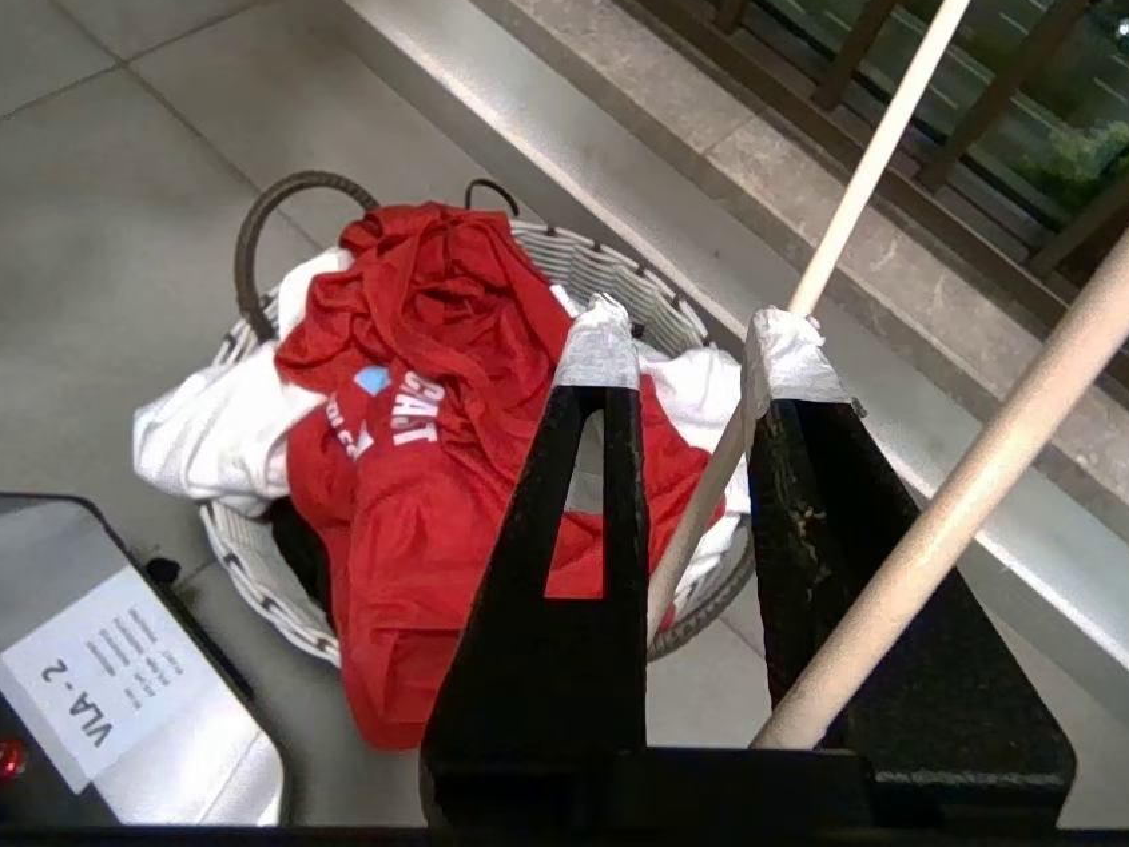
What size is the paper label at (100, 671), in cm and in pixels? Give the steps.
Real size ≈ 10.0 cm
Edges: (58, 614), (147, 736)
Apparent size = √((147 - 58)² + (736 - 614)²) = 151 px
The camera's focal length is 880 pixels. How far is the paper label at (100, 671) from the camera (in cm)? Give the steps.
Distance = focal length · real size / apparent size = 880 · 10.0 / 151 = 58.3 cm
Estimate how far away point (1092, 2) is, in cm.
66.7
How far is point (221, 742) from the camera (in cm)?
54.8
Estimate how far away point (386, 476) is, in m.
0.525
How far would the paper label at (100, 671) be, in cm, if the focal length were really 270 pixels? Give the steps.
Distance = focal length · real size / apparent size = 270 · 10.0 / 151 = 17.9 cm
